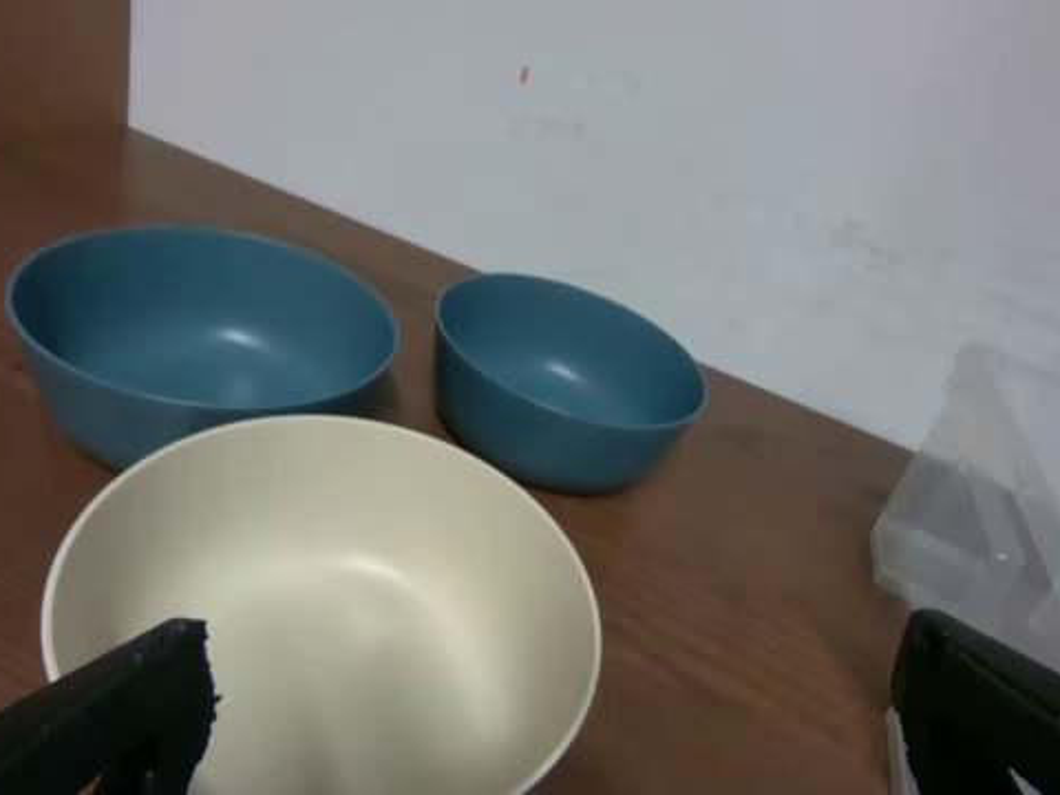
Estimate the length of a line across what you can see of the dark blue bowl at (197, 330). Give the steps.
Real size ≈ 16.0 cm
Edge pixels: (31, 368), (370, 288)
Size in pixels = sqrt((370 - 31)^2 + (368 - 288)^2) = 348 px
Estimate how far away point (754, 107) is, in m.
0.514
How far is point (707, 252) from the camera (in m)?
0.569
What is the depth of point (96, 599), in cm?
22.0
